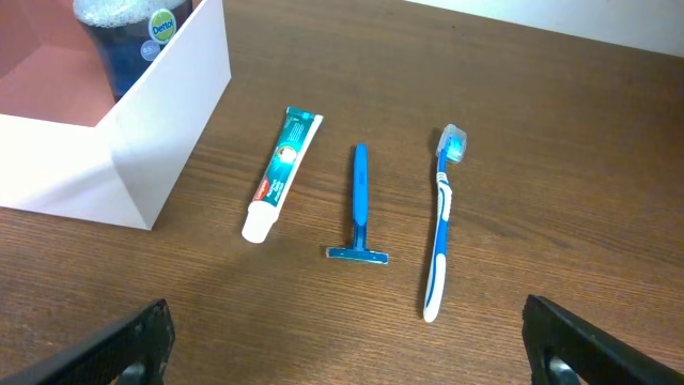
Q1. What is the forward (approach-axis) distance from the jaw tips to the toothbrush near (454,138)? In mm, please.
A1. 243 millimetres ahead.

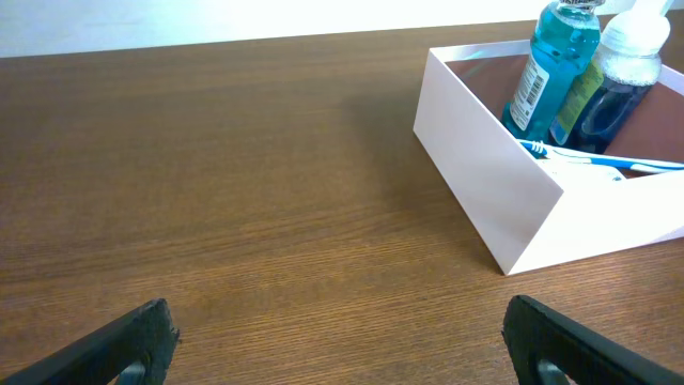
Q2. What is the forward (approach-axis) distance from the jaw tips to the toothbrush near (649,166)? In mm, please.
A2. 202 millimetres ahead.

